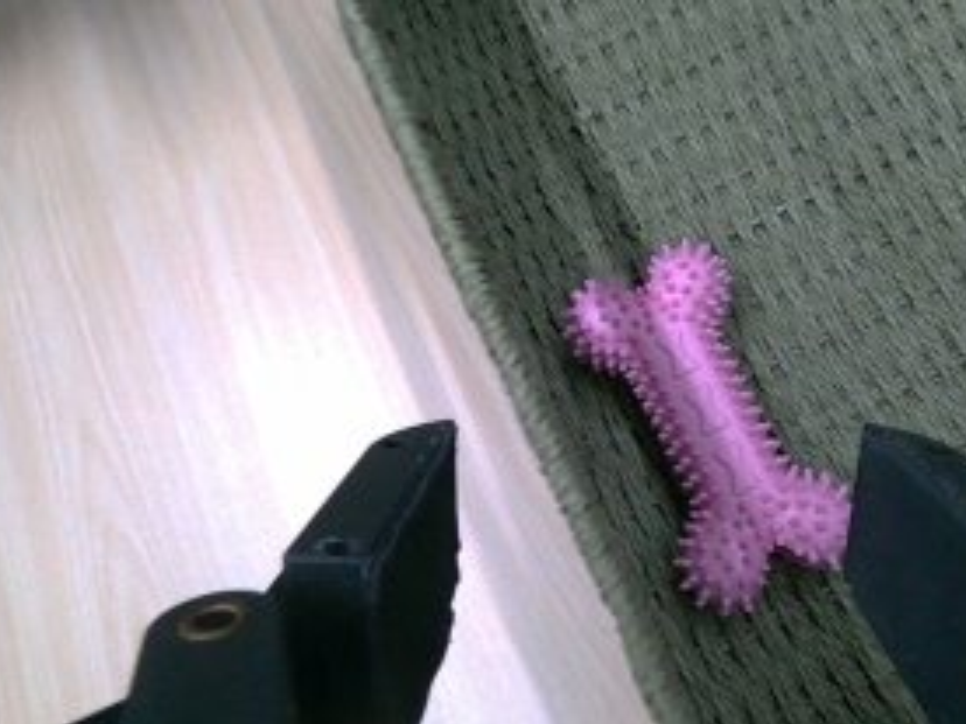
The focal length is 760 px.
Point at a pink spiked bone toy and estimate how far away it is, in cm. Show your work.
Pixel: (645, 334)
Edge pixels: (647, 285), (771, 552)
Span in pixels = √((771 − 647)² + (552 − 285)²) = 294 px
Actual span ≈ 9.3 cm
Distance from the camera = focal length × actual span ÷ span in pixels = 760 × 9.3 ÷ 294 = 24.0 cm
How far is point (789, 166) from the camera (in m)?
0.28
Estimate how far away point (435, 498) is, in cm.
8.9
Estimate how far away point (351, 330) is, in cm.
29.9
